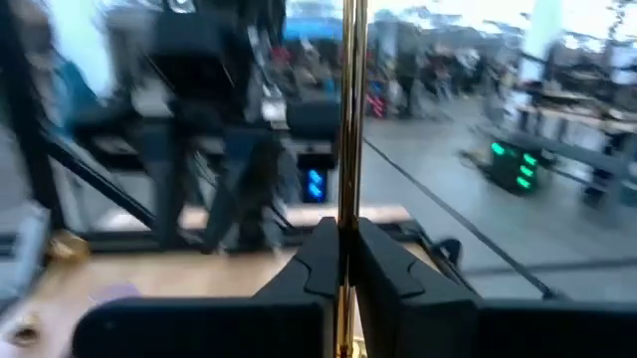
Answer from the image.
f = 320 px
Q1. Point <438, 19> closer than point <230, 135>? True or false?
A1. False

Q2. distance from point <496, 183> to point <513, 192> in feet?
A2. 0.7 ft

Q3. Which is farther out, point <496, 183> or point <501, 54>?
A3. Point <501, 54>

